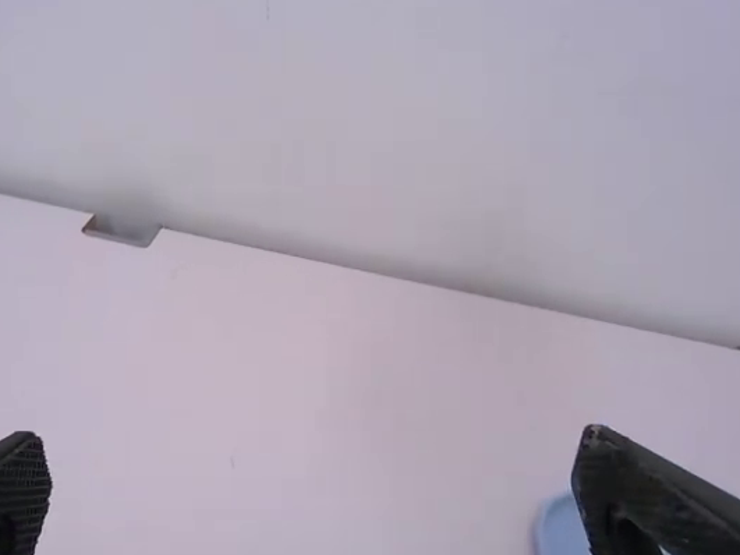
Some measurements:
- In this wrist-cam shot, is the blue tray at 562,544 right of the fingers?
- Yes.
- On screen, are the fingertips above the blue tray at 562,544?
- Yes.
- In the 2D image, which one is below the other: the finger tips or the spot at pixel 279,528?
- The spot at pixel 279,528.
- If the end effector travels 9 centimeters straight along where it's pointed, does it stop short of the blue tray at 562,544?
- Yes.
